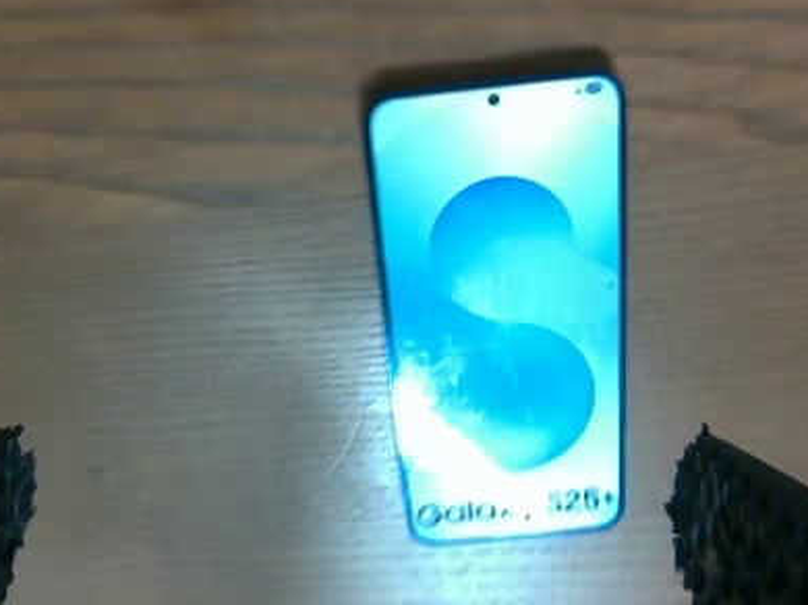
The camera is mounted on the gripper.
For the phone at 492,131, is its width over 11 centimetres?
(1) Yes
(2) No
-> (2) No
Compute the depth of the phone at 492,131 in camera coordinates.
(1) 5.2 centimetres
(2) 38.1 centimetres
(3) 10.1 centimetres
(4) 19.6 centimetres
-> (4) 19.6 centimetres
